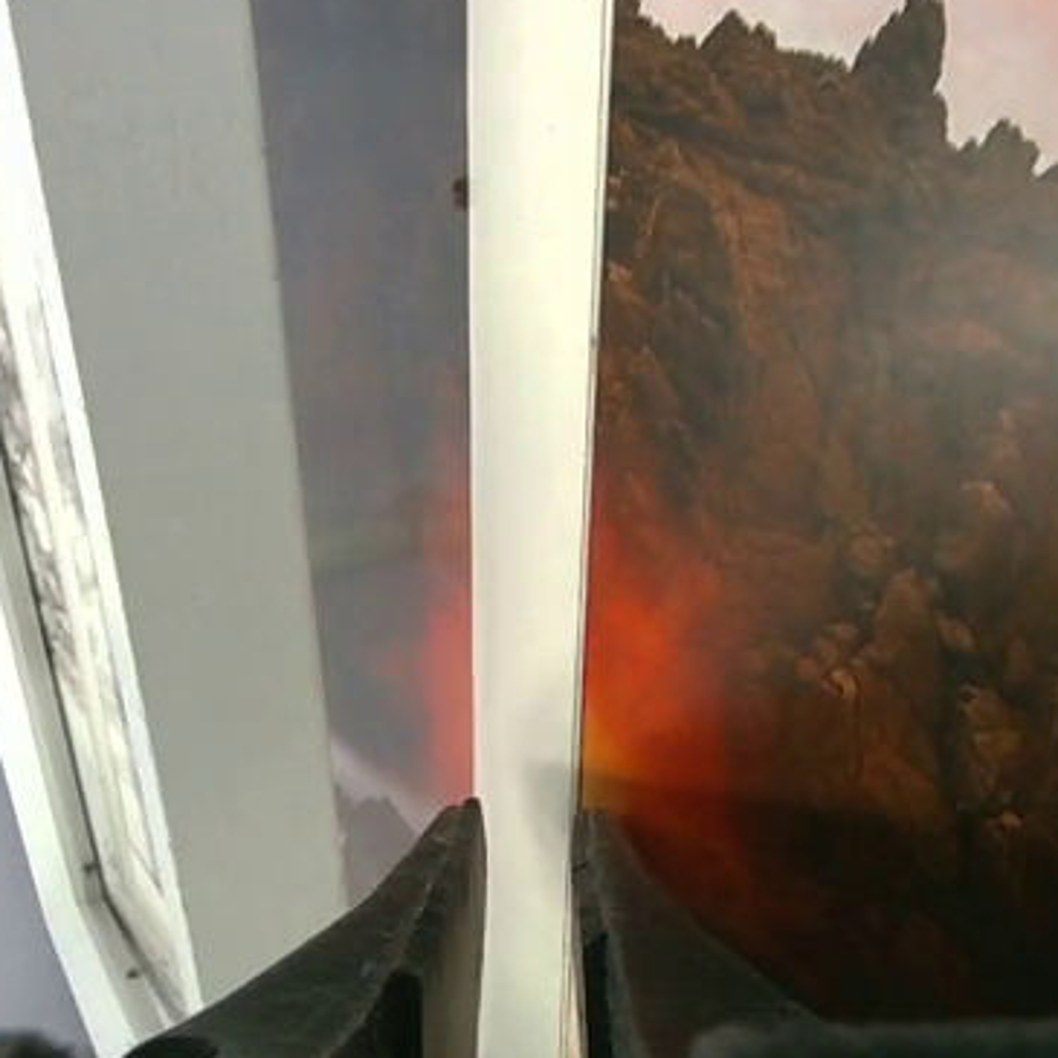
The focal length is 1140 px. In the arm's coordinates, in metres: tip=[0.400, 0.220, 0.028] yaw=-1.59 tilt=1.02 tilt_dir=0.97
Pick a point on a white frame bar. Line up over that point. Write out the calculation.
White frame bar: at (540, 36)
Going straight down, the gripper lands at: (580, 812)
Gap right in the image ~ 0.000 m
Gap up in the image ~ 0.092 m
Image right, in the arm's axes = (cos(yaw), sin(yaw)) = (cos(-1.59), sin(-1.59)) = (-0.019, -1.000)
Image up, in the arm's axes = (-sin(yaw), cos(yaw)) = (1.000, -0.019)
Move = gap right * image right + gap up * image up = 0.000 * (-0.019, -1.000) + 0.092 * (1.000, -0.019) = (0.092, -0.002) m
Target = tip + move = (0.400, 0.220) + (0.092, -0.002) = (0.492, 0.218) m
Distance to move = sqrt(0.092**2 + (-0.002)**2) = 0.092 m
Already lined up (within 0.02 m)? 0.092 >= 0.02, so no
